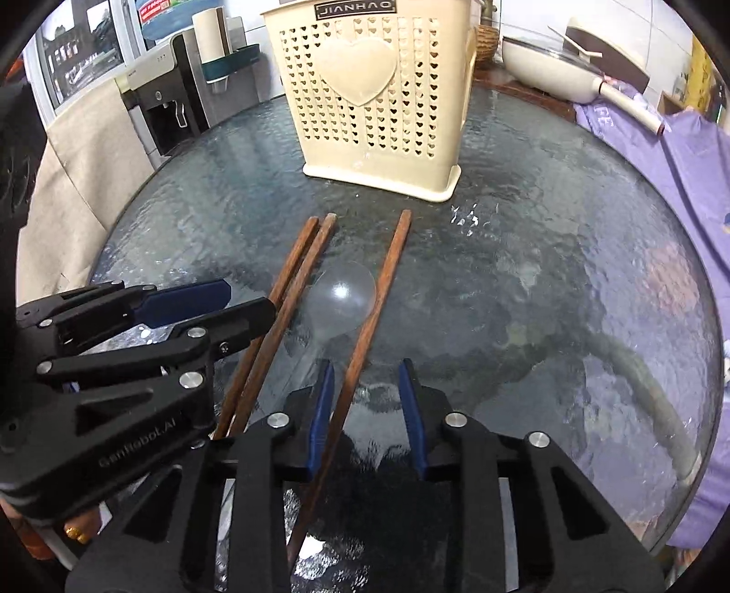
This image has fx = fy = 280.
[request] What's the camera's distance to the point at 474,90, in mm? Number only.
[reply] 409
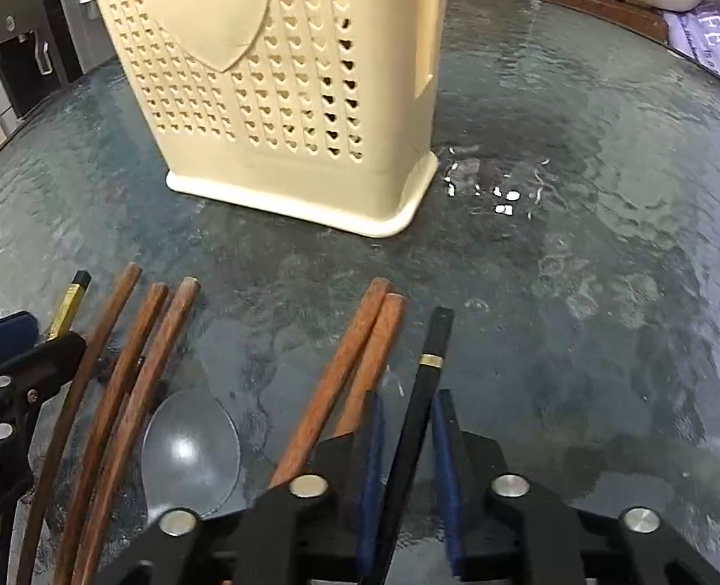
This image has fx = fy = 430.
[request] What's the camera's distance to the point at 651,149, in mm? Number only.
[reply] 210
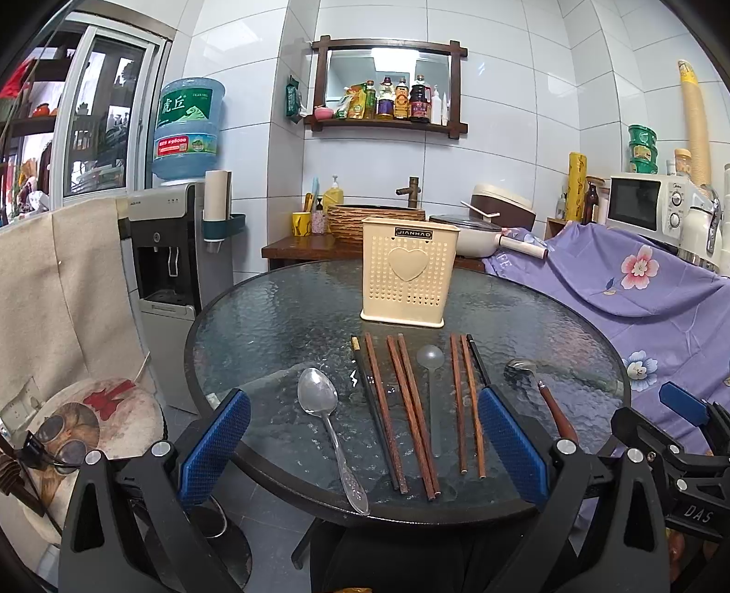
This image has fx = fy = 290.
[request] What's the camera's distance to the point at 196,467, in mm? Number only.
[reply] 63
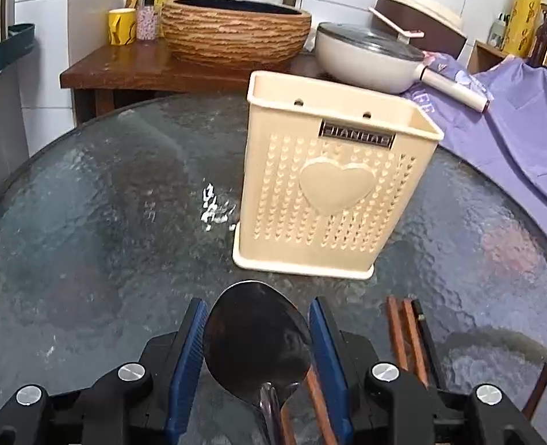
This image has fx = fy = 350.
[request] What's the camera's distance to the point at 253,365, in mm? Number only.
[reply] 114
